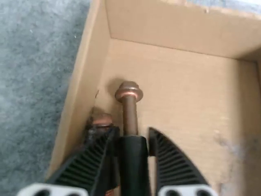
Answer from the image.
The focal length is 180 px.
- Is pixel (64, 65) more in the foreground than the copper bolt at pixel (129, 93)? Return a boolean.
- false
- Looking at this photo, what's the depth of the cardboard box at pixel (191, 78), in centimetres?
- It's 15.7 cm away.
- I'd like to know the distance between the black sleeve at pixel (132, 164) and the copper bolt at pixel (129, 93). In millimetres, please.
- It comes to 48 mm.
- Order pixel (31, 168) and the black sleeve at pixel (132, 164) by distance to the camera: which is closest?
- I'd say the black sleeve at pixel (132, 164).
